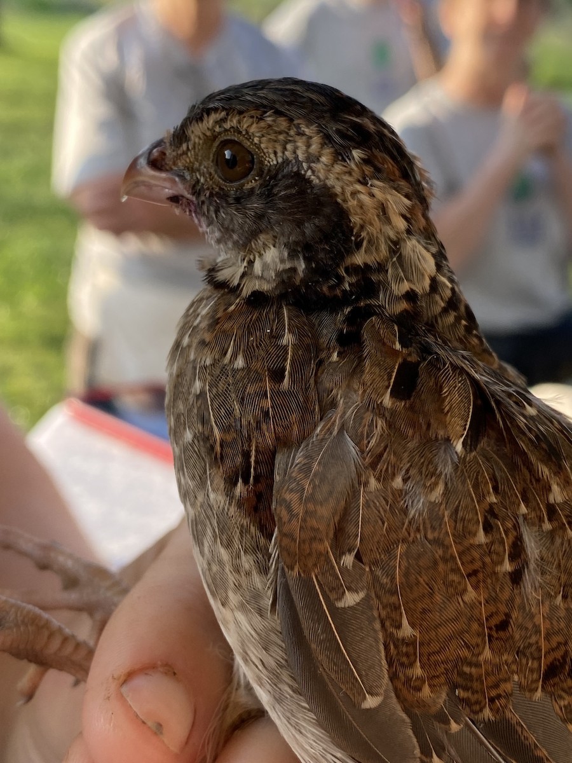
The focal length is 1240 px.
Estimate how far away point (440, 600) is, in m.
1.147
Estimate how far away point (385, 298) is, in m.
1.208
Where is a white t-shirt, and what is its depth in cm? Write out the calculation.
Position in the image: (104, 142)
Edges: (114, 383), (150, 7)
Span in the image = √((150 − 114)² + (383 − 7)²) = 378 px
Real span ≈ 65.0 cm
Depth = focal length × real span / span in the image = 1240 × 65.0 / 378 = 213.2 cm
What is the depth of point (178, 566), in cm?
132.2
